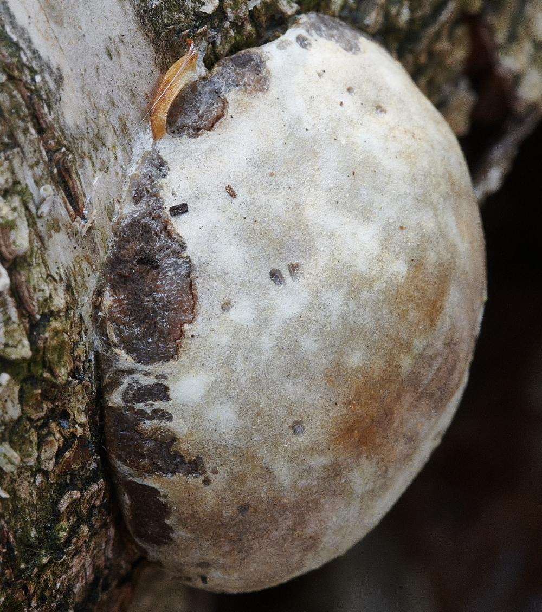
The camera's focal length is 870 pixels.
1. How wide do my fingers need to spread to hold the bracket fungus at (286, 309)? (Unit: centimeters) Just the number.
4.2
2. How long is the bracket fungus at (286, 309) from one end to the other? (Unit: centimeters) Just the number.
6.4
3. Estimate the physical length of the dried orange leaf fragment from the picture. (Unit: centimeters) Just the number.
1.1
